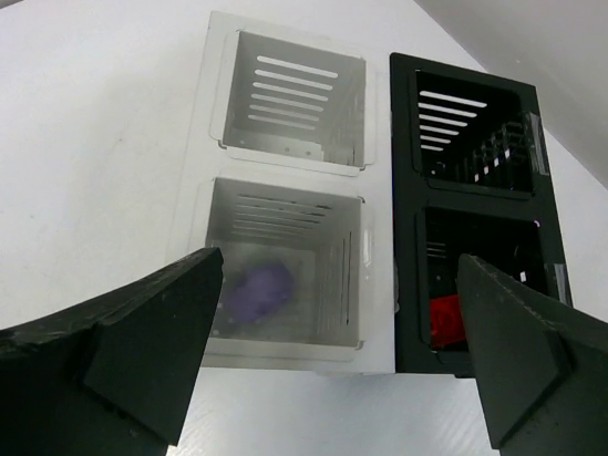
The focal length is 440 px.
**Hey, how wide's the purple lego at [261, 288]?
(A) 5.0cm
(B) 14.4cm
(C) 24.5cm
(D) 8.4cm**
(A)

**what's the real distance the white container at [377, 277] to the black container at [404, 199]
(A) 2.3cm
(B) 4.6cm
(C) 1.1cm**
(B)

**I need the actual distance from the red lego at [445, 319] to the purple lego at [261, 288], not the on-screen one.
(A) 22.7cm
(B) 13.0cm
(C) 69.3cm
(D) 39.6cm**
(B)

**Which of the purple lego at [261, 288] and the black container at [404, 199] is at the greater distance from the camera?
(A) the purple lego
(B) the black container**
(A)

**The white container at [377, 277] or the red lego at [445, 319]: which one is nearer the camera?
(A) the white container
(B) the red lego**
(A)

